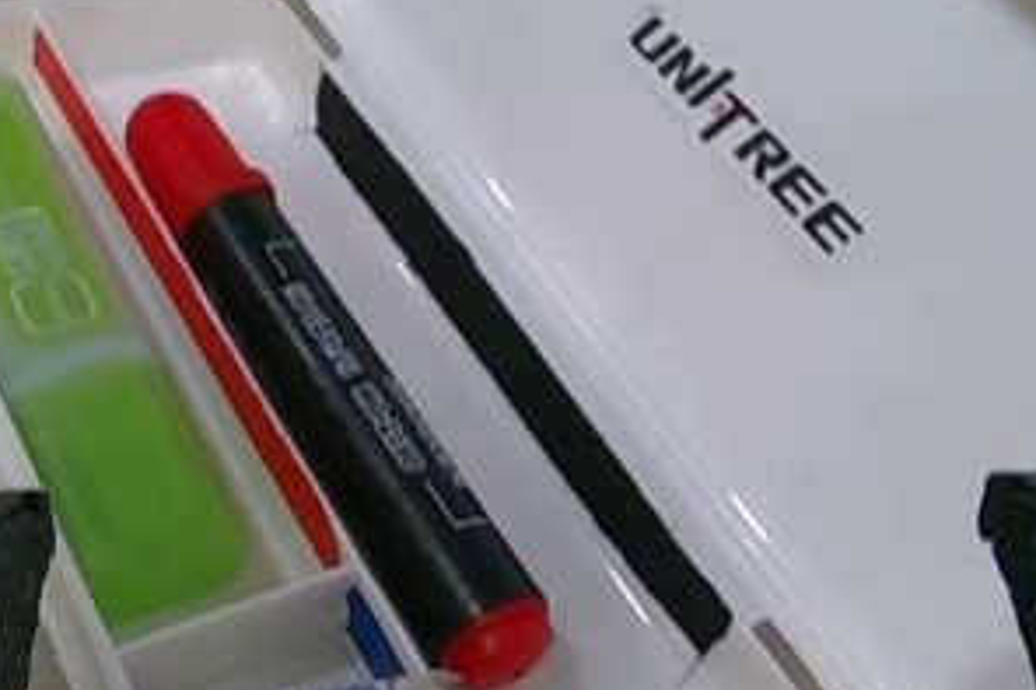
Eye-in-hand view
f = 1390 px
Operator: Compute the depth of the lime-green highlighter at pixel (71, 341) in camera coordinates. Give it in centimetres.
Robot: Approximately 21.7 cm
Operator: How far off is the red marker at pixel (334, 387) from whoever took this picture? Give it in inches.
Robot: Approximately 8.6 in
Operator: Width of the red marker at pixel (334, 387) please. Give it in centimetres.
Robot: Approximately 1.8 cm
